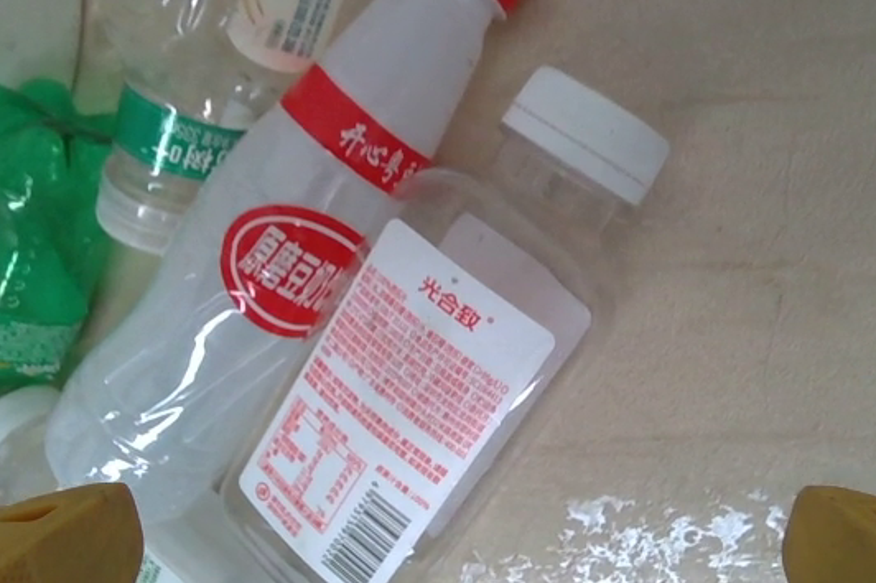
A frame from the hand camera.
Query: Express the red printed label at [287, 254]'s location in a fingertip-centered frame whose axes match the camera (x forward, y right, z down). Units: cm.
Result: (7.8, -4.6, -4.1)
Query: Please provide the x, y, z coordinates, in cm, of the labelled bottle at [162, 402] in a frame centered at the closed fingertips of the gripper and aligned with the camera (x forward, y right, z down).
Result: (9.5, -8.7, 0.1)
